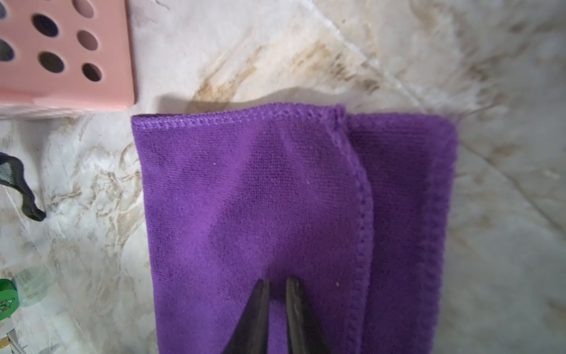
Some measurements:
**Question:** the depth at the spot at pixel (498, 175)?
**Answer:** Estimated at 0.060 m.

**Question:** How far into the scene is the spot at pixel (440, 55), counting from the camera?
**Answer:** It's about 0.062 m away.

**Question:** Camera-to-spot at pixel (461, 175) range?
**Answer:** 0.064 m.

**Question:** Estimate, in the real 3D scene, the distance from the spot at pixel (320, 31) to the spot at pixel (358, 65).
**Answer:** Estimated: 0.020 m.

